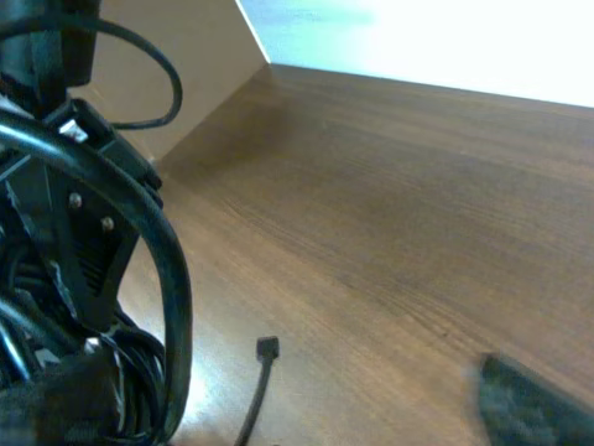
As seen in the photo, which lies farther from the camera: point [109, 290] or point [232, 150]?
point [232, 150]
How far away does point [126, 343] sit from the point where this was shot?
roughly 6.8 in
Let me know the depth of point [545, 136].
roughly 22.7 in
